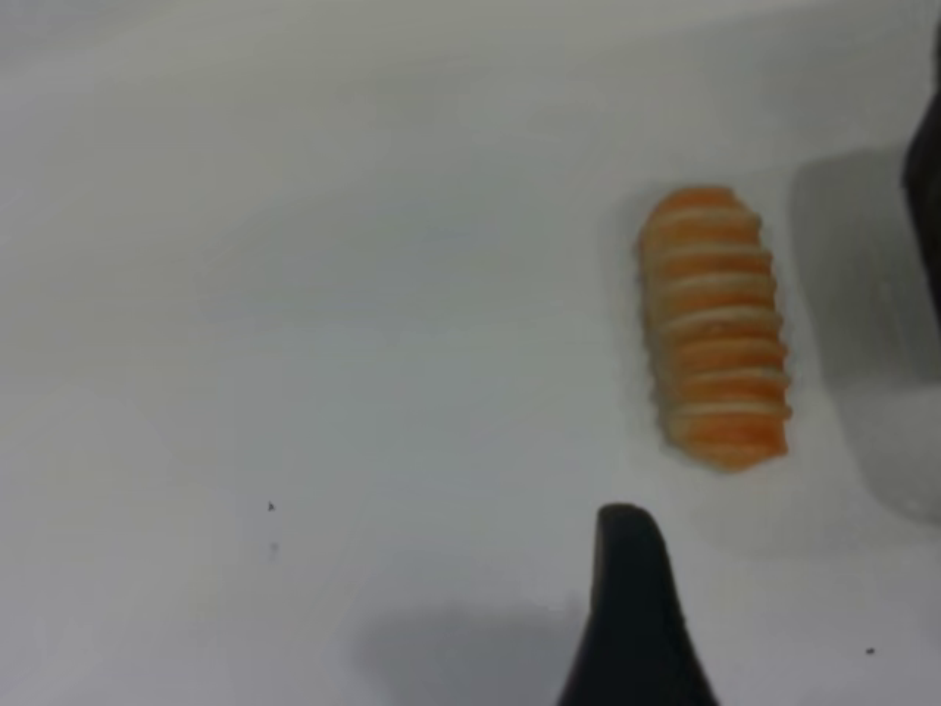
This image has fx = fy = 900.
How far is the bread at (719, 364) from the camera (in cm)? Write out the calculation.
Actual size ≈ 14.6 cm
Edge pixels: (693, 189), (736, 469)
Size in pixels = sqrt((736 - 693)^2 + (469 - 189)^2) = 283 px
Depth = focal length * actual size / size in pixels = 900 * 14.6 / 283 = 46.4 cm
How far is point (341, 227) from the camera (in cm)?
50.4
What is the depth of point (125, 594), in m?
0.450
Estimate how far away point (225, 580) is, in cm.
45.0
